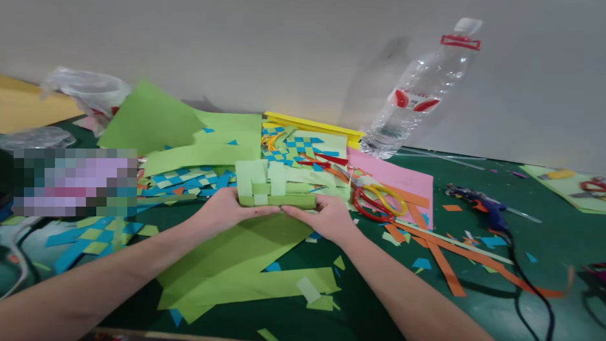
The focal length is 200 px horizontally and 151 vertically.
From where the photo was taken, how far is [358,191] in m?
0.41

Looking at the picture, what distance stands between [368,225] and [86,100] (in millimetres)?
571

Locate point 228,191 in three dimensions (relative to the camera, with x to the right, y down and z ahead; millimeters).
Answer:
(-100, 37, 268)

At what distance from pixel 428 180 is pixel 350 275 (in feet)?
1.17

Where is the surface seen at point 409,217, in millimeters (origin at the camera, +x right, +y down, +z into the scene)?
(201, 119, 379)

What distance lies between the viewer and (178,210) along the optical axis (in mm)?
316

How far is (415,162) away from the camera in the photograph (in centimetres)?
55.0

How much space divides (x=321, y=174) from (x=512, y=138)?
2.070 ft

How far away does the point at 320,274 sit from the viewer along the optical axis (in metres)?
0.26

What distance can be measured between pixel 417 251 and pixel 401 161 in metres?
0.31

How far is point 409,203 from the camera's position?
411 mm

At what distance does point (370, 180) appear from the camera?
0.45 metres

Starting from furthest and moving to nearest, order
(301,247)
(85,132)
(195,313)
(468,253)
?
(85,132)
(468,253)
(301,247)
(195,313)

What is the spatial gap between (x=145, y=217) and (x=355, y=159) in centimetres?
44.5

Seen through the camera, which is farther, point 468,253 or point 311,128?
point 311,128

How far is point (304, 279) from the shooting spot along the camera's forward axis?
0.832 feet

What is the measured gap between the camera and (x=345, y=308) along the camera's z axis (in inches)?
9.23

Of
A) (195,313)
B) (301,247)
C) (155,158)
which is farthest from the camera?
(155,158)

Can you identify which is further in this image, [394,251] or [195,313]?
[394,251]

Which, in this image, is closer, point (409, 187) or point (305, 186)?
point (305, 186)

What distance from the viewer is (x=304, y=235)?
0.31 m

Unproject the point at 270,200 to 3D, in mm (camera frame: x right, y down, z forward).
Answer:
(-45, 56, 276)

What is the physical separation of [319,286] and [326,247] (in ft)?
0.22
